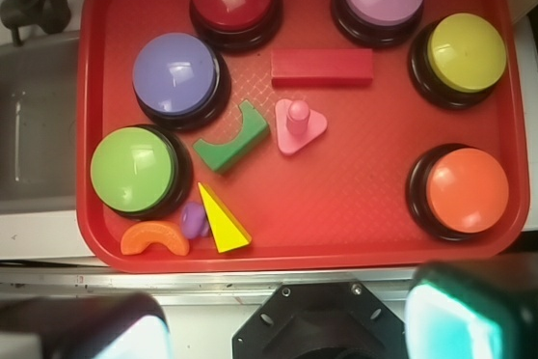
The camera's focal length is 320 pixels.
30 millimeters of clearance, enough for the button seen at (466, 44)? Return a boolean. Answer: false
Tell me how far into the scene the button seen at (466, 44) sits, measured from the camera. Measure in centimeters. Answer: ~26.9 centimeters
